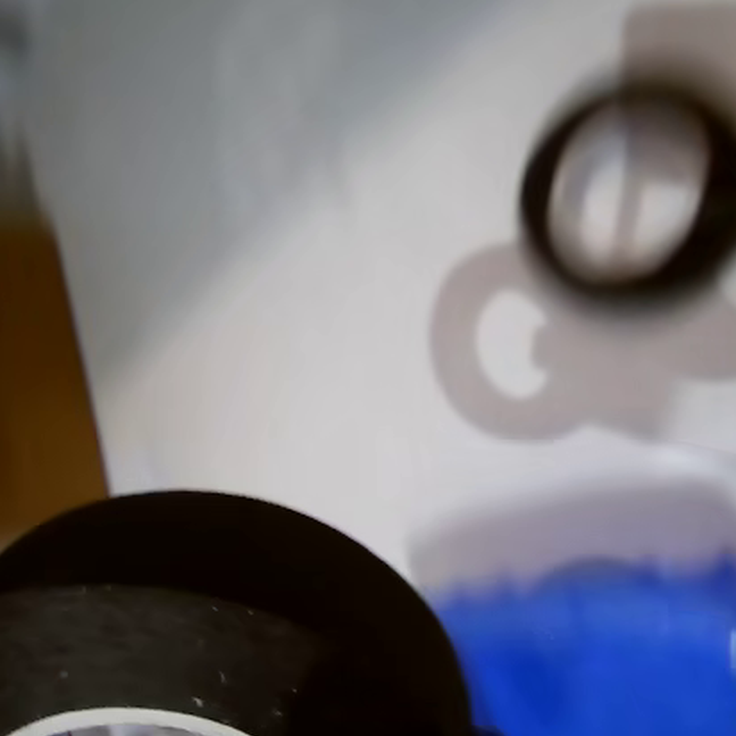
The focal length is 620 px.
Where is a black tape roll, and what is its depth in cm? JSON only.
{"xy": [731, 192], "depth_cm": 19.4}
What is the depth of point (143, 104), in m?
0.386
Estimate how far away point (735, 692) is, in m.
0.233
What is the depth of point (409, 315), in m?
0.289
